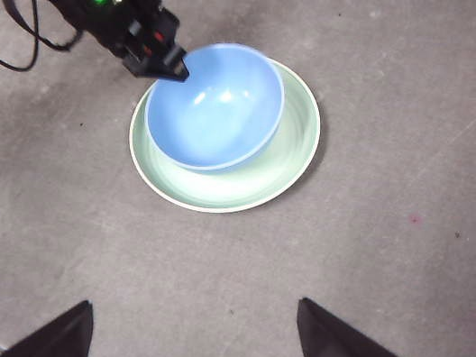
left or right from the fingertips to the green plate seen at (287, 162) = right
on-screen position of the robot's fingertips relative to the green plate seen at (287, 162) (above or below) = below
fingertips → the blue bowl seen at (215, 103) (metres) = 0.376
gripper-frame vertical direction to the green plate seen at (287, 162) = down
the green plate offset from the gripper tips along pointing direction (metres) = 0.312
